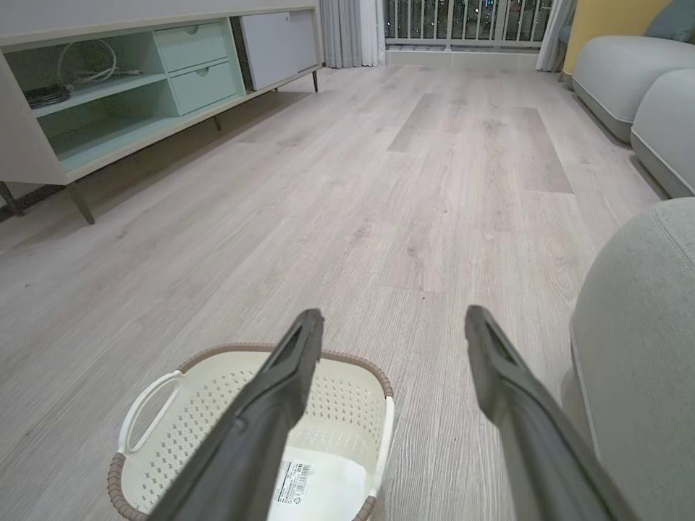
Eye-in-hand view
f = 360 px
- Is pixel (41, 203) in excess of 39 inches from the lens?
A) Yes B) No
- A
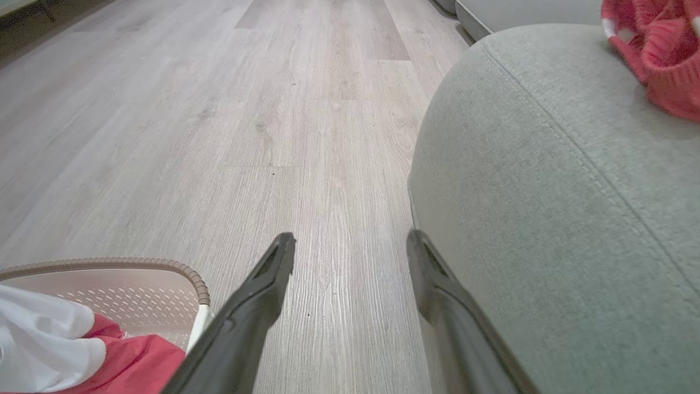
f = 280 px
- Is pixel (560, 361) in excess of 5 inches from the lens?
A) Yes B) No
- A
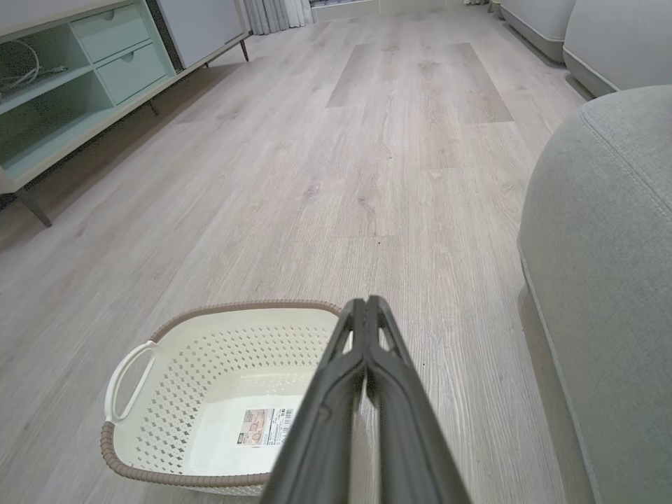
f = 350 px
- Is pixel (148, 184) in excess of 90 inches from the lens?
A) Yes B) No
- B
